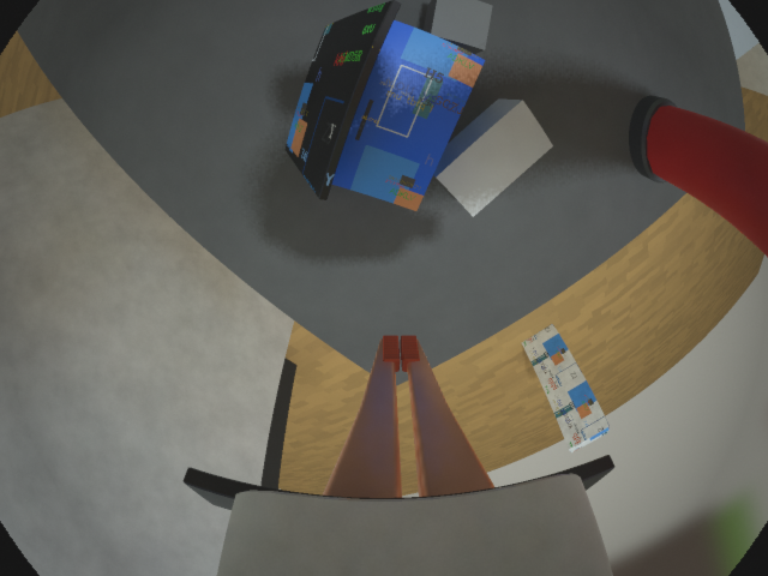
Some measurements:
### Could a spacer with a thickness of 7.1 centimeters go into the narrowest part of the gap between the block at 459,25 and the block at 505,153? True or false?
false

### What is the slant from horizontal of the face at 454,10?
approximately 0 degrees

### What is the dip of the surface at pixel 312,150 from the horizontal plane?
approximately 64 degrees

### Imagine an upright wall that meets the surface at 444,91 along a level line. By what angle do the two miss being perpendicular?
approximately 0 degrees

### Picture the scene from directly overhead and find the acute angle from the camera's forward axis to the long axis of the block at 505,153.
approximately 47 degrees

